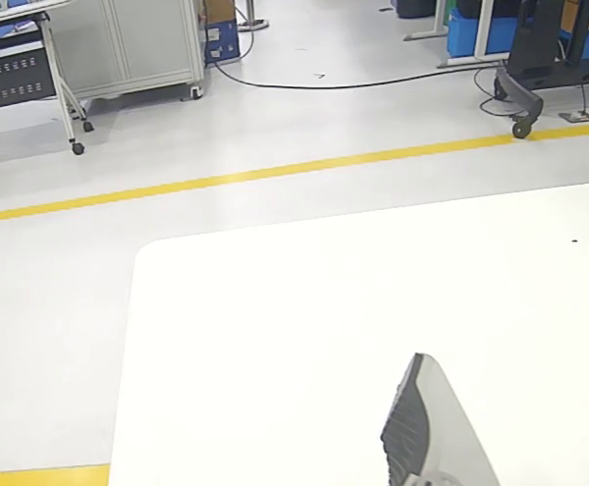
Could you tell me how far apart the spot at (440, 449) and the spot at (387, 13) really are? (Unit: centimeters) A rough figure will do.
439 cm
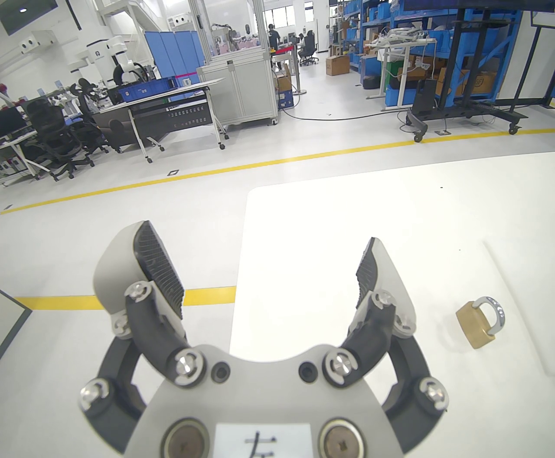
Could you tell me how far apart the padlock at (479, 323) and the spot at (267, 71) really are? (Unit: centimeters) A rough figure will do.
284 cm
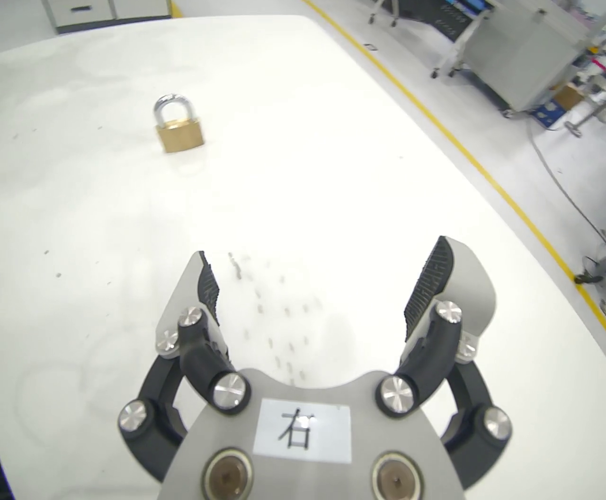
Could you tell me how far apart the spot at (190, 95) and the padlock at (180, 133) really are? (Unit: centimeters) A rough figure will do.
10 cm
